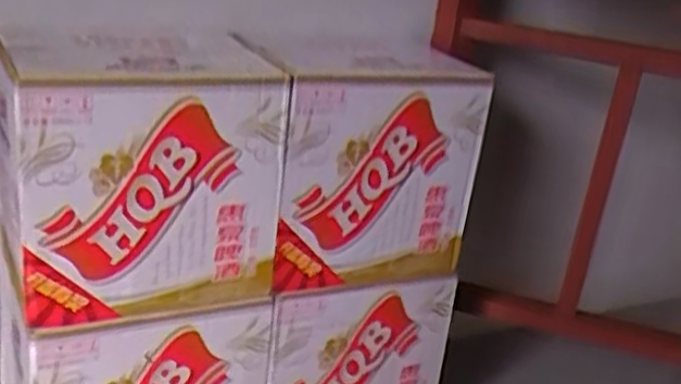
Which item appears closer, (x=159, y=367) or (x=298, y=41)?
(x=159, y=367)

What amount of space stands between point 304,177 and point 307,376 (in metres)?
0.307

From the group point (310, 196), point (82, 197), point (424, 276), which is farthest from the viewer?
point (424, 276)

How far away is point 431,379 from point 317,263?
324 mm

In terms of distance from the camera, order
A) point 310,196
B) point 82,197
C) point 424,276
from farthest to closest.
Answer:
point 424,276
point 310,196
point 82,197

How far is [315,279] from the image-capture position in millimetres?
1072

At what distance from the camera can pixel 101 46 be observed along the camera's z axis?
99.1cm

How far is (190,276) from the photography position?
994mm

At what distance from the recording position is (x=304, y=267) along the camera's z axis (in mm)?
1059

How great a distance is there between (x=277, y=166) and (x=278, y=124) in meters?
0.052

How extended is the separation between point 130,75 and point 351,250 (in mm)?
374

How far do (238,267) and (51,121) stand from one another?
0.294m

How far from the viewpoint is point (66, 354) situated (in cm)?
94.8

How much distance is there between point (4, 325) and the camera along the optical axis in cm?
113.4

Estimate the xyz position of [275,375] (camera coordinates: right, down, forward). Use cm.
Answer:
(-8.9, 25.1, 111.0)

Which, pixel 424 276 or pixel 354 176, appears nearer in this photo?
pixel 354 176

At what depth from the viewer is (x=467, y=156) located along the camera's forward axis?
107.8 cm

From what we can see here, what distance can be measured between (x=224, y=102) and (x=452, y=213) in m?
0.375

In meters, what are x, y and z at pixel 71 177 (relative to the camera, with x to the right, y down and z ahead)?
(-0.290, -0.015, 0.884)

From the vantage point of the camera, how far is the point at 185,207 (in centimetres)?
95.3

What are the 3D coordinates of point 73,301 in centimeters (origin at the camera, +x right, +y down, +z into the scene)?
(-30.4, 12.5, 93.1)

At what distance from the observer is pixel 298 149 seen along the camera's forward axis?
39.08 inches
